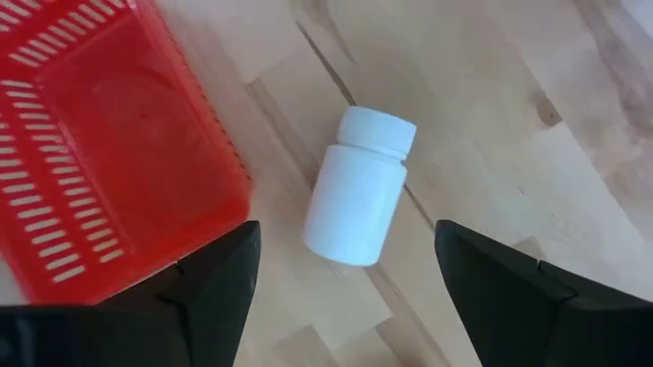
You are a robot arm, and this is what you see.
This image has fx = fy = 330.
<question>If both were moved onto an empty tray, which would take up less of its surface, the white cap near (374, 130) or the white bottle near (361, 177)?</question>
<answer>The white cap</answer>
<question>Which would need a bigger patch of clear table to be put down, the white bottle near (361, 177) or the white cap near (374, 130)?</question>
<answer>The white bottle</answer>
<question>If the basket near (126, 187) had to be moved to sit on the centre marker, should it go right or left?</question>
<answer>Right</answer>
